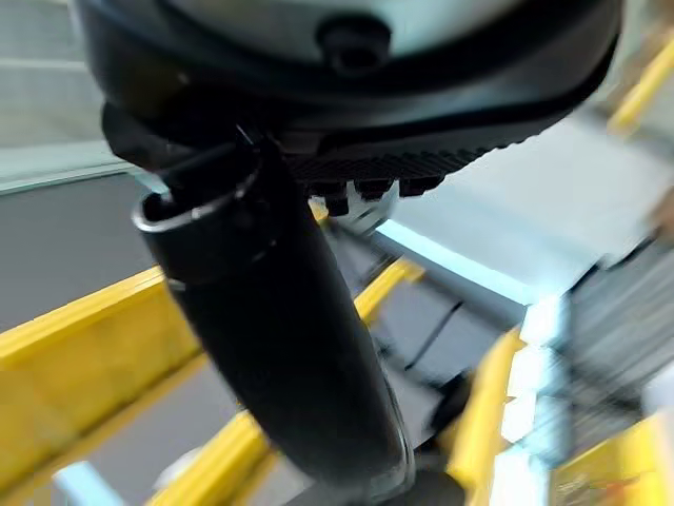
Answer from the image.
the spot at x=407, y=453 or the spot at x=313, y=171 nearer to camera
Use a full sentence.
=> Of the spot at x=313, y=171 and the spot at x=407, y=453, the one nearer the lens is the spot at x=313, y=171.
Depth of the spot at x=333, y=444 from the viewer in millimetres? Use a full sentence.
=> The estimated depth of the spot at x=333, y=444 from the camera is 85mm.
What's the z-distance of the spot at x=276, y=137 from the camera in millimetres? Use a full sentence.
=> The distance between the lens and the spot at x=276, y=137 is 57mm.
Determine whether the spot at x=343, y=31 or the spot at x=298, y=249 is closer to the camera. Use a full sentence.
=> Checking the spot at x=343, y=31 against the spot at x=298, y=249, the one with less depth is the spot at x=343, y=31.
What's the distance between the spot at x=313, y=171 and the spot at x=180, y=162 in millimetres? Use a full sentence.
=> The actual distance between the spot at x=313, y=171 and the spot at x=180, y=162 is close to 26mm.
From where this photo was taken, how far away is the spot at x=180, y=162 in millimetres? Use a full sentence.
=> From where the picture was taken, the spot at x=180, y=162 is about 57mm away.
